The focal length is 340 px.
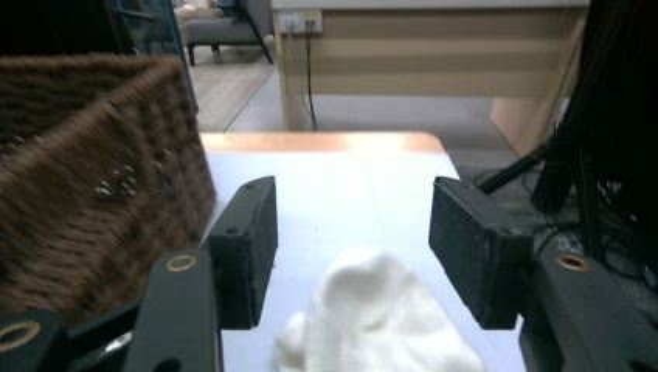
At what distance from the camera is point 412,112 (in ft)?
7.050

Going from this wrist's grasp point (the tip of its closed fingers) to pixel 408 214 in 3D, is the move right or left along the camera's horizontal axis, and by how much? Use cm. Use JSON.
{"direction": "right", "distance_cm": 5.6}

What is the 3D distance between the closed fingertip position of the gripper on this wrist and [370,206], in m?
0.172

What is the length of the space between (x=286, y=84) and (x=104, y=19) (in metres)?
0.717

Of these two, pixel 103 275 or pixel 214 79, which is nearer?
pixel 103 275

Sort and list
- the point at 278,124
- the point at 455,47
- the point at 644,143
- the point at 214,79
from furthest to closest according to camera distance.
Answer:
the point at 214,79, the point at 278,124, the point at 455,47, the point at 644,143

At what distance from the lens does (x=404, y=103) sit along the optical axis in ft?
7.479

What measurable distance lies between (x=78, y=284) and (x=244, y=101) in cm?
237.8

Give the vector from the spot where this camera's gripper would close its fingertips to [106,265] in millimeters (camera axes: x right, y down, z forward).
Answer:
(-106, 29, 35)

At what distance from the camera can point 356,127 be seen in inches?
78.60

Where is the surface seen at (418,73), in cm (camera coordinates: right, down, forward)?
(38.0, -47.4, 142.4)

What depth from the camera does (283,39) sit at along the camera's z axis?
1.373 m

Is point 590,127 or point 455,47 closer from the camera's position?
point 590,127

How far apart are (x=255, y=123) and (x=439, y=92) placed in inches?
43.22

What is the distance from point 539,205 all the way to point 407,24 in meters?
0.876

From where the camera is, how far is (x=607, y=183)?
119.1cm

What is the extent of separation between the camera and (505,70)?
1.394 m

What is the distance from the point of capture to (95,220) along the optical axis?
150mm

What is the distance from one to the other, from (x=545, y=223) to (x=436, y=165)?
1166 mm

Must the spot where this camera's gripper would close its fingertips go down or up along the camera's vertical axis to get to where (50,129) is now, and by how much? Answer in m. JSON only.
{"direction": "up", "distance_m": 0.050}

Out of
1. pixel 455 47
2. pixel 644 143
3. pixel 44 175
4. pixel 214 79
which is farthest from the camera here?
pixel 214 79

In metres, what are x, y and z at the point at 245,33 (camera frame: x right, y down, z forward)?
(-0.773, -1.432, 3.155)

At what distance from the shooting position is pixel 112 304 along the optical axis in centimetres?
15.1

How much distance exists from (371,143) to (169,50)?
174.0 cm

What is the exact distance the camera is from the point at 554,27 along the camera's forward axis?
1.290m

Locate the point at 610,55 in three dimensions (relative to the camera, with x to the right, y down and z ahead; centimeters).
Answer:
(79.5, -36.8, 94.3)

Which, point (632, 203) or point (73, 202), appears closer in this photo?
point (73, 202)
